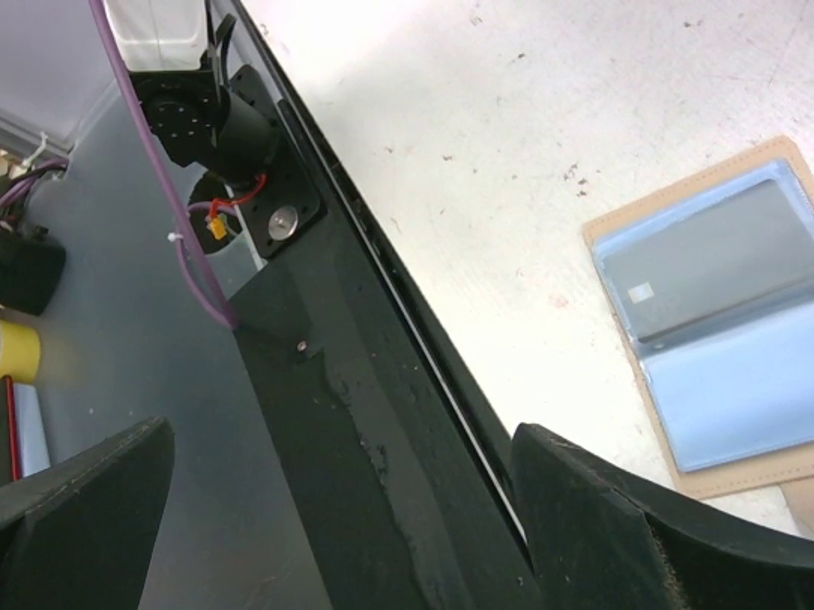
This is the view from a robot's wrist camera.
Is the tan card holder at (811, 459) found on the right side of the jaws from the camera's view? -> yes
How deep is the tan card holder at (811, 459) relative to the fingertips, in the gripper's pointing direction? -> 5 cm
